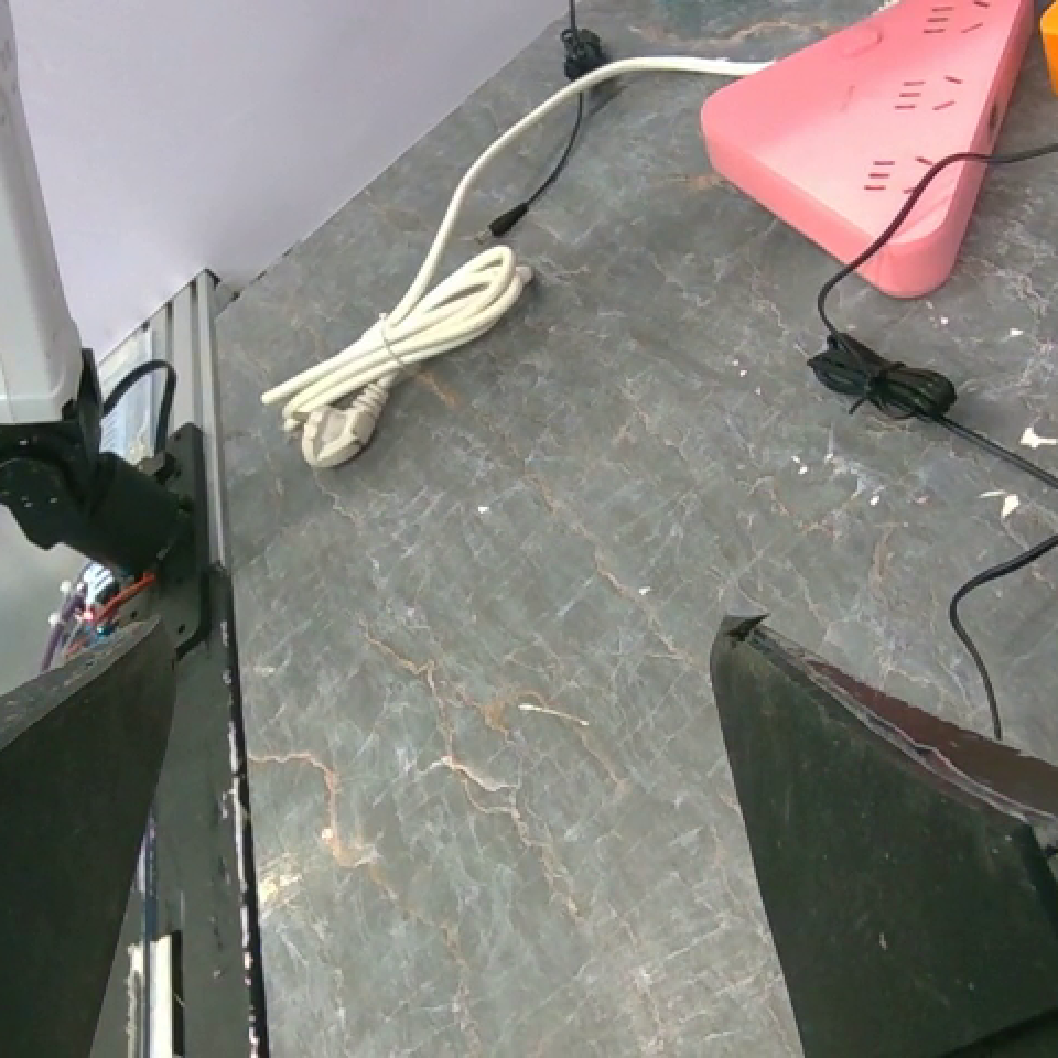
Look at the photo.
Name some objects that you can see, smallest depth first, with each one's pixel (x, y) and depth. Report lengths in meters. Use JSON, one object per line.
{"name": "pink triangular power strip", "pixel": [834, 135], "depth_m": 0.377}
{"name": "coiled black cable", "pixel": [585, 51], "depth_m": 0.588}

